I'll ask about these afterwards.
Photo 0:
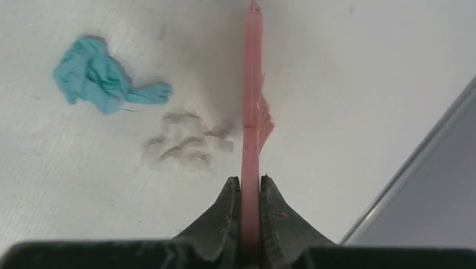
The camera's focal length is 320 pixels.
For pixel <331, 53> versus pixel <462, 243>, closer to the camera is pixel <331, 53>.
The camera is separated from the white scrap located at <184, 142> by 0.29 m.
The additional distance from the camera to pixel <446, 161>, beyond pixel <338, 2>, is 0.11 m.
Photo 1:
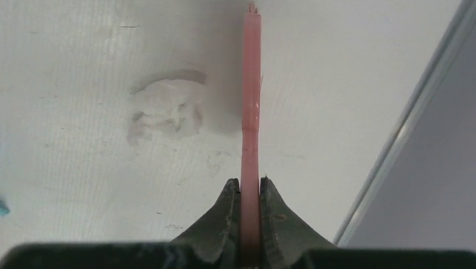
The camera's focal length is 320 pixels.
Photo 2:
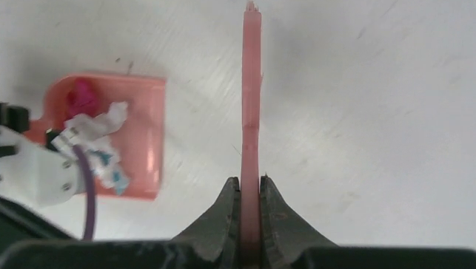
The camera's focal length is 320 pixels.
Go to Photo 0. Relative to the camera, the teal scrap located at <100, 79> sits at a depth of 0.25 m.
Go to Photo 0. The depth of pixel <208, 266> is 0.04 m.
